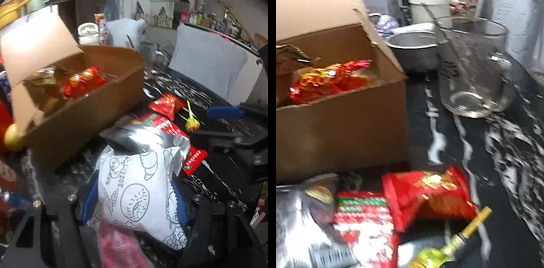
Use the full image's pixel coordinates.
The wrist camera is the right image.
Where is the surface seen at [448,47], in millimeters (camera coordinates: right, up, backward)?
(45, 95, -279)

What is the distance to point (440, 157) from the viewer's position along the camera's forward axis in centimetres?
26.9

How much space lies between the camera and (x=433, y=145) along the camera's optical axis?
28.4 centimetres

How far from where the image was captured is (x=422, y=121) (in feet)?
1.05

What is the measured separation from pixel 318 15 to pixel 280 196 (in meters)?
0.32

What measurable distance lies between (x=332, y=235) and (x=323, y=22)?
34.5 centimetres

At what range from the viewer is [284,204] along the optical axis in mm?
177

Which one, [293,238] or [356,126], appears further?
[356,126]

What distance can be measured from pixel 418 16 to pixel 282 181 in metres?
0.54

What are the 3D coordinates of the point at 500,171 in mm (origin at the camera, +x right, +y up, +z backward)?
(91, -33, -252)

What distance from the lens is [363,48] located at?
0.41m

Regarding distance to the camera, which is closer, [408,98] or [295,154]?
[295,154]

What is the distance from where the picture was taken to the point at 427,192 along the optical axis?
193mm

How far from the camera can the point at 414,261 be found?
0.518ft

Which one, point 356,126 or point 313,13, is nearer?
point 356,126

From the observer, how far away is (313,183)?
22.4cm

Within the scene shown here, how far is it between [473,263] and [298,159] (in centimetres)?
17.6
